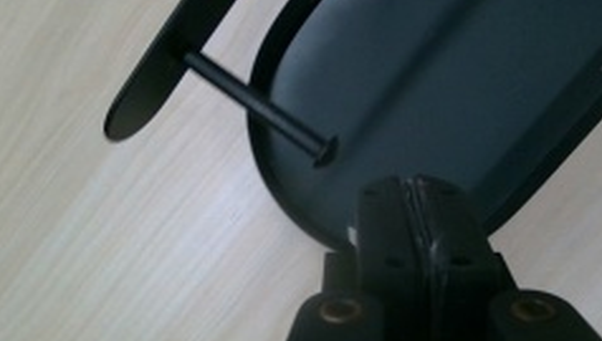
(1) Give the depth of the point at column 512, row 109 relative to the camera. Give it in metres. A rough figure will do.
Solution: 0.29
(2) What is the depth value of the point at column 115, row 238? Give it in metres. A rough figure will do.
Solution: 0.33
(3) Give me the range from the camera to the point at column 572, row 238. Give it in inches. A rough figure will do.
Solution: 11
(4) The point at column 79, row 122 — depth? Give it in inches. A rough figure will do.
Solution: 13
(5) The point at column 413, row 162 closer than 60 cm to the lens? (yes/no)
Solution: yes
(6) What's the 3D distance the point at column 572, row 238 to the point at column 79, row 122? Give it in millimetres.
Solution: 281
